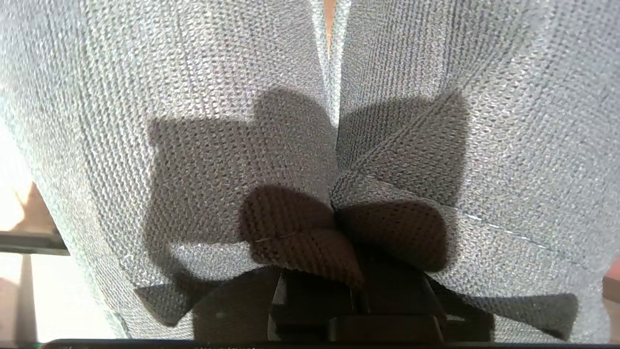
The spot at [36, 276] to the spot at [29, 282], how far, in m? Round it.
Answer: 0.01
What is the depth value of the spot at [36, 276], in m? Round it.
Answer: 0.31
Need depth of the spot at [29, 282] from the camera. Give it in m. Round it.
Answer: 0.31
Please tell me the depth of the spot at [17, 303] as seen from the camera. Give it in m. Round it.
Answer: 0.31
